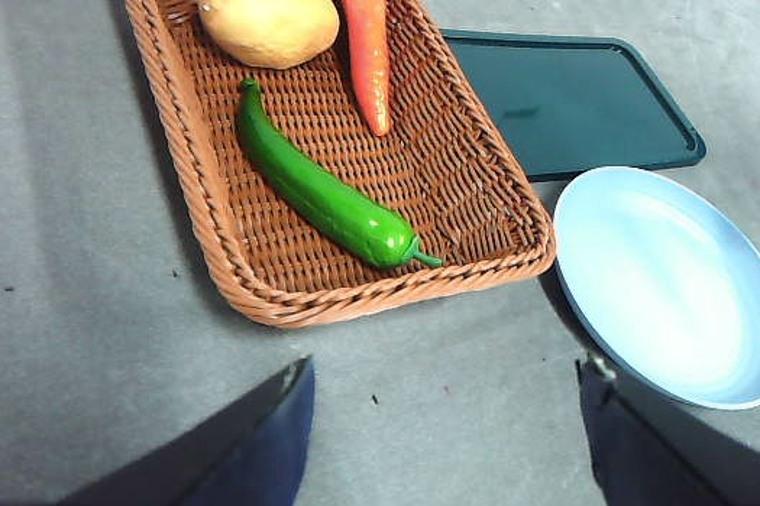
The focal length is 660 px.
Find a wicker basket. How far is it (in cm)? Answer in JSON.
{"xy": [191, 185], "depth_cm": 31.2}
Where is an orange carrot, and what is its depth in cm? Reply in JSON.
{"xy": [364, 20], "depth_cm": 43.4}
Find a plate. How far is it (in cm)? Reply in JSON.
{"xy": [672, 286], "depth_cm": 49.0}
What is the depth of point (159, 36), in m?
0.349
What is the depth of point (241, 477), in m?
0.093
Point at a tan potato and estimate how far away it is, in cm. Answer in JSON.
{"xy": [269, 13], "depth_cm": 39.3}
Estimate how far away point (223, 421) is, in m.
0.100
